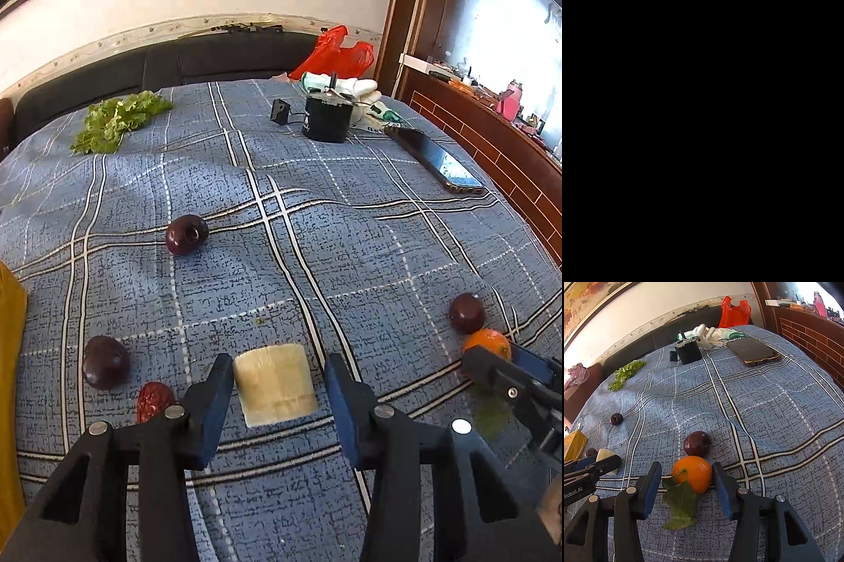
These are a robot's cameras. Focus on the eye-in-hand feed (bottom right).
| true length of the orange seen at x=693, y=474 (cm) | 3.5 |
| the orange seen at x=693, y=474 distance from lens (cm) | 10.1 |
